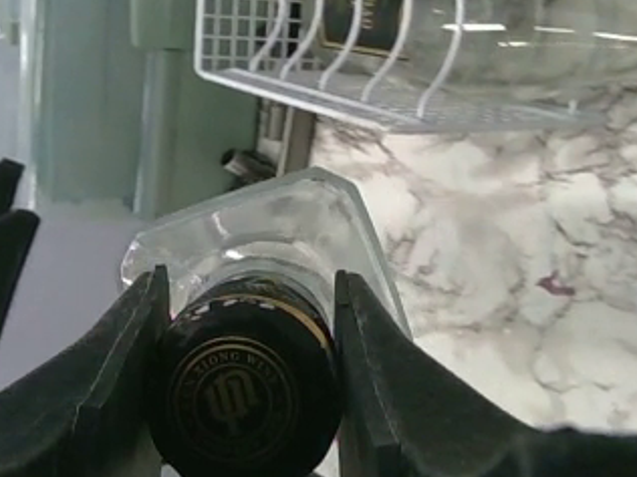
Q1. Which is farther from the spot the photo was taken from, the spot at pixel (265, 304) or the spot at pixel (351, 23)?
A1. The spot at pixel (351, 23).

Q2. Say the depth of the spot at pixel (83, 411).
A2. About 83 millimetres.

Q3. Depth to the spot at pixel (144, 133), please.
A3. It's 675 millimetres away.

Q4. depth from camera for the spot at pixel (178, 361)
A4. About 111 millimetres from the camera.

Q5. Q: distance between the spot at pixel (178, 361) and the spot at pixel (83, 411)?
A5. It's about 29 millimetres.

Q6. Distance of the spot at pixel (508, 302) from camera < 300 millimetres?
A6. no

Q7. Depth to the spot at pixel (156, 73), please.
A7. About 651 millimetres from the camera.

